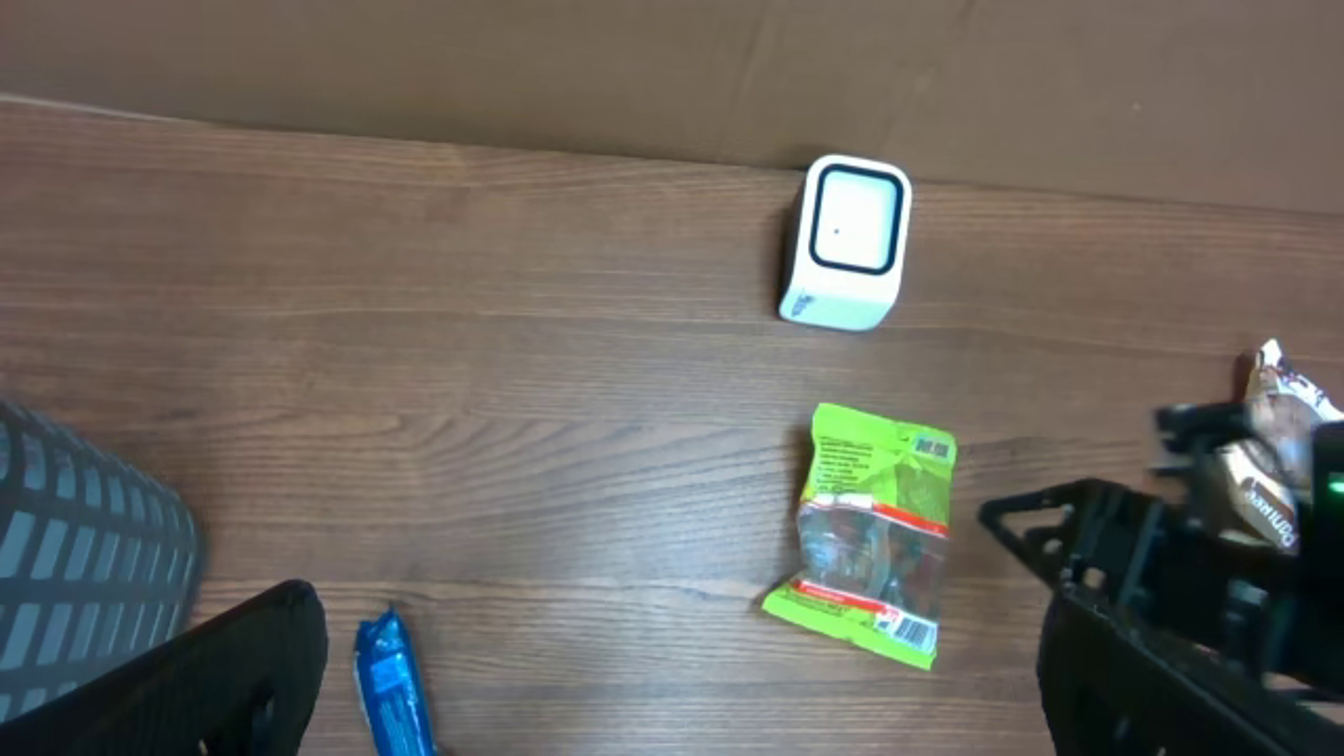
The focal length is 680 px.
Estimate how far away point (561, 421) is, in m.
0.542
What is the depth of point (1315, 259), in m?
0.708
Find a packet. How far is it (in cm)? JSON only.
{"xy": [872, 532], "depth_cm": 52.9}
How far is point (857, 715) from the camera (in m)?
0.503
